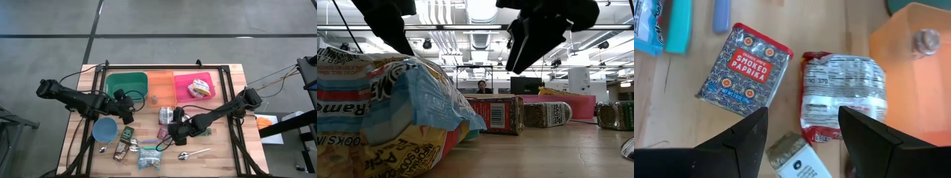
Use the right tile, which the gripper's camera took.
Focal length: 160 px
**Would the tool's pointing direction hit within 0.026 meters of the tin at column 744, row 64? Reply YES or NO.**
NO

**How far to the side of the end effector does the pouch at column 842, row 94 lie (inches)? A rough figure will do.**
2 inches to the right

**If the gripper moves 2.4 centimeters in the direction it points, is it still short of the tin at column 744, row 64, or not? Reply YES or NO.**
YES

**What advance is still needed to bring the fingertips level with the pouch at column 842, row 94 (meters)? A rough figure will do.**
0.08 meters

